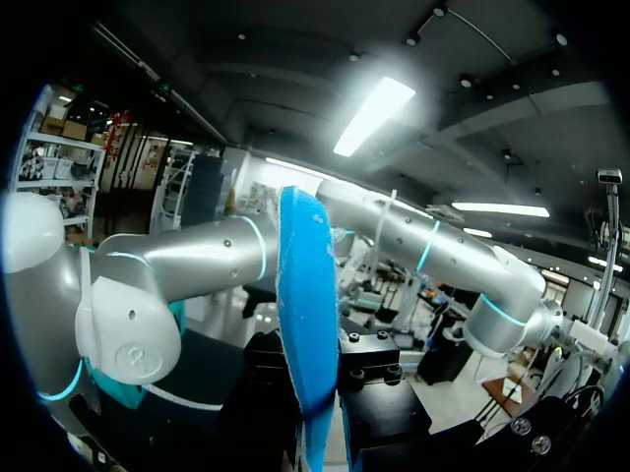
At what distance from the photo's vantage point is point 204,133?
12.179 ft

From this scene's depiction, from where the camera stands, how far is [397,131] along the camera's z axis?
253.8 centimetres

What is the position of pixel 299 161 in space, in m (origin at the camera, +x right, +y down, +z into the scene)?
(-0.445, -1.714, 4.252)

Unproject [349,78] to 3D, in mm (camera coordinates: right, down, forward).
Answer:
(341, -1888, 1847)

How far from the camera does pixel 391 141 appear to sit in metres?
2.87

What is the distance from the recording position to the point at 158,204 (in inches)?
116.75

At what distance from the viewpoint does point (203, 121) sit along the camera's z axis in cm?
308.2

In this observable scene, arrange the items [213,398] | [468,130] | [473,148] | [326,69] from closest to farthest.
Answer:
[213,398]
[468,130]
[326,69]
[473,148]

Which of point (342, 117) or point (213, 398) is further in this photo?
point (342, 117)

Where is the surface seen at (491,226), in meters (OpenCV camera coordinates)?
(4.401, -0.374, 4.007)

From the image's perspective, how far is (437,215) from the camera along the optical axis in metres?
4.48

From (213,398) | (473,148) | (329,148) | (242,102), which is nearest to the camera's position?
(213,398)

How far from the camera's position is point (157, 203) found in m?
2.92

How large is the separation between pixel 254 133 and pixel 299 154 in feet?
3.99

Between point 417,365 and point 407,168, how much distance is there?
3.35 metres

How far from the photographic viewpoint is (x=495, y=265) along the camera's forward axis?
10.64 inches

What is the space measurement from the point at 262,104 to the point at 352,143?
184.2 centimetres

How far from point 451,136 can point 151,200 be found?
15.613ft

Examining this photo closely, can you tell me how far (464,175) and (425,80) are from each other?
206.4 cm

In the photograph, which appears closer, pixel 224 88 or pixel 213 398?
pixel 213 398

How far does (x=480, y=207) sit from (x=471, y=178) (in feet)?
2.51

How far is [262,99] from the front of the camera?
281.3 cm

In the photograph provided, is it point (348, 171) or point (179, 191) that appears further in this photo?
point (348, 171)
